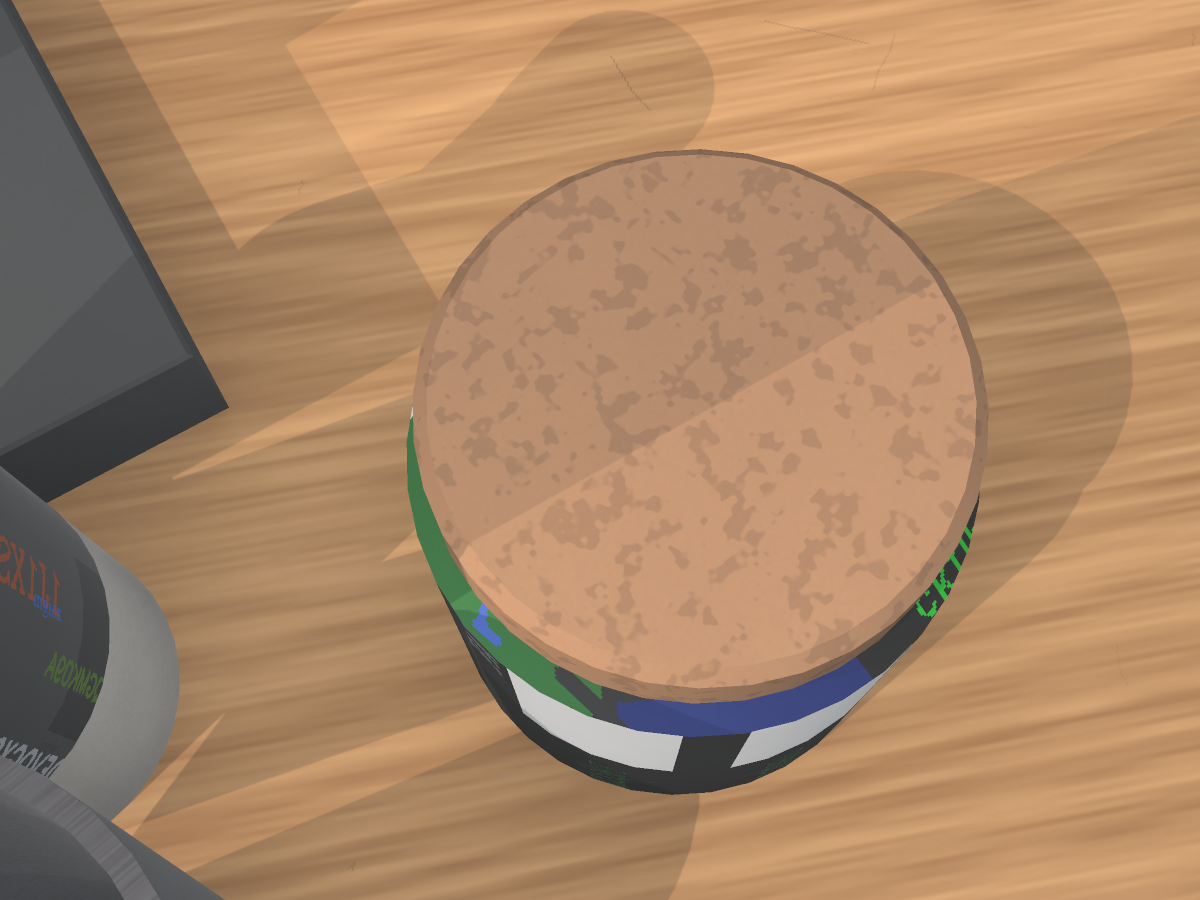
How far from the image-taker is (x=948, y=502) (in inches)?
7.11

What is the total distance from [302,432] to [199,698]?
54 mm

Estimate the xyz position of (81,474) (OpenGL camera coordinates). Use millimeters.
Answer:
(-99, -5, -279)

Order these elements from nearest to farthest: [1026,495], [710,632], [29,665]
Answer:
[710,632] < [29,665] < [1026,495]

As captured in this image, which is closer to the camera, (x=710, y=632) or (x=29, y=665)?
(x=710, y=632)

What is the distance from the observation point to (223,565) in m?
0.28

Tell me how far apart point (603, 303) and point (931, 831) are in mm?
126

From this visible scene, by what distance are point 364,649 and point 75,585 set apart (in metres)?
0.07

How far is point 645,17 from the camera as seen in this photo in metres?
0.32

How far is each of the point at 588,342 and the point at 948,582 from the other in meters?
0.06

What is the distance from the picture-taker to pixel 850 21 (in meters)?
0.32

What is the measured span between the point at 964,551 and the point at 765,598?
37mm

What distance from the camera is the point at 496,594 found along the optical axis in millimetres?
179

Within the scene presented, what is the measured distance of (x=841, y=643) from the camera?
0.18 meters

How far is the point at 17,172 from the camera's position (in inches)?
10.85

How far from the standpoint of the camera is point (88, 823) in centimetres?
15.4

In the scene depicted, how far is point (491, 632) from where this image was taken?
0.638 feet

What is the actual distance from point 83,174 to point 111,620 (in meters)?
0.09

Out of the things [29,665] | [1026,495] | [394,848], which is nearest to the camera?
[29,665]

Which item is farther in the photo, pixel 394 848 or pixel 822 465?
pixel 394 848

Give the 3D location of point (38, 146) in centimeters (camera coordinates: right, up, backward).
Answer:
(-10.6, 5.7, -27.7)

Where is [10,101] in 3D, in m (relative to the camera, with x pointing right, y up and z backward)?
(-0.113, 0.067, -0.281)
